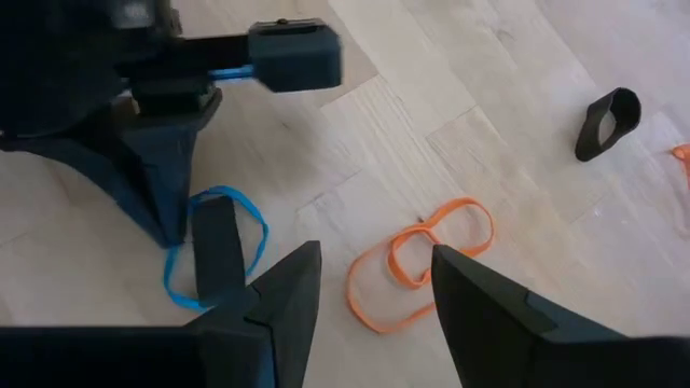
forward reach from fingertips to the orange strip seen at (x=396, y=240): 3.4 inches
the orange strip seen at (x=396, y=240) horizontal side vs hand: Right
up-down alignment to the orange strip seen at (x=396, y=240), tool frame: Down by 1.6 inches
